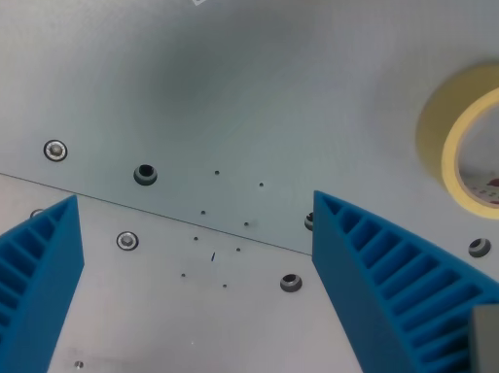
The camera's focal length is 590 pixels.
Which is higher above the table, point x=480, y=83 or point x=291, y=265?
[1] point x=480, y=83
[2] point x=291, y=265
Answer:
1
